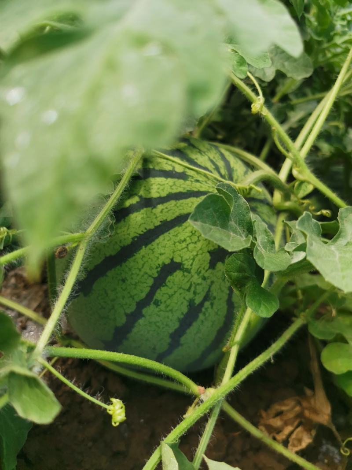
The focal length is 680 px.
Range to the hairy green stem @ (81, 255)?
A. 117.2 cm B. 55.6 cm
B
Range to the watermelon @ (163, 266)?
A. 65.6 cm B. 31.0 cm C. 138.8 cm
A
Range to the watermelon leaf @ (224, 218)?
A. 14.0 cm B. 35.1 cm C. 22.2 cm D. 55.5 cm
D
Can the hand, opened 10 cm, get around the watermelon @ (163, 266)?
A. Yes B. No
B
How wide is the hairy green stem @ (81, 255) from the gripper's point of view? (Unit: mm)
6 mm
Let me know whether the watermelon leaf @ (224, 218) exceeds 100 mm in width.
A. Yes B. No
B
